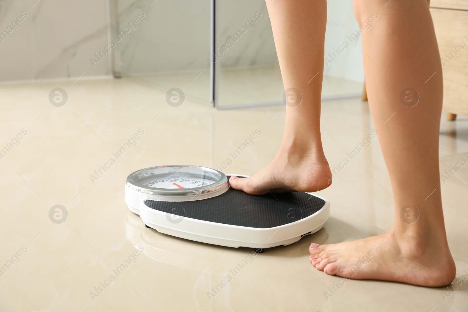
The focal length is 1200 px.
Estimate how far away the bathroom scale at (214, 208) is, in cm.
212.6
